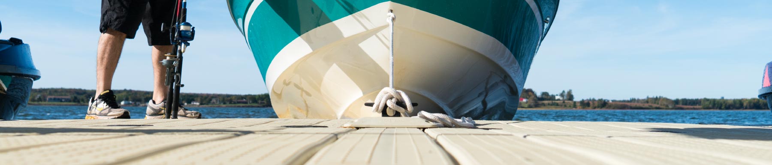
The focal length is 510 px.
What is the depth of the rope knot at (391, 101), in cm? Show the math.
Endpoints: (371, 107), (413, 107)
True size ≈ 23.2 cm
Size in pixels = 413 − 371 = 42 px
Distance from the camera = focal length × true size ÷ size in pixels = 510 × 23.2 ÷ 42 = 281.7 cm
